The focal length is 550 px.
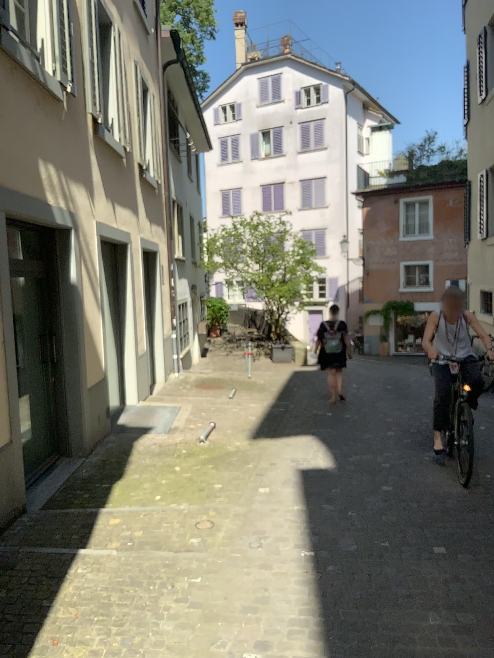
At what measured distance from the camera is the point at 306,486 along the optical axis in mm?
4734

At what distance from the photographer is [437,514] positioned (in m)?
3.97

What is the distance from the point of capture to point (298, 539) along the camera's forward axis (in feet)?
11.8

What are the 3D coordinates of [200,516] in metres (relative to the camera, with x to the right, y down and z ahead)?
(-0.35, 1.40, 4.11)

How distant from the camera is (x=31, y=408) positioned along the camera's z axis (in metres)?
4.80

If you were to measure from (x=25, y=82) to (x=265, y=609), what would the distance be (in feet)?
14.6

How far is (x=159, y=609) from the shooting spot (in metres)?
2.76

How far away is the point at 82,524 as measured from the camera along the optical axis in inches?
157

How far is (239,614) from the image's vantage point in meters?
2.70

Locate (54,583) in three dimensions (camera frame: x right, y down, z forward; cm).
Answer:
(-105, 139, 299)

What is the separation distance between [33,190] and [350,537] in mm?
3750

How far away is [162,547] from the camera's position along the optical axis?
3549mm

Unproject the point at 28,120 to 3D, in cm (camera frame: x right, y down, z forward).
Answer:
(-187, -175, 472)

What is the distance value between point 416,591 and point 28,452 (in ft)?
11.0

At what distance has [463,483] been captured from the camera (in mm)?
4656
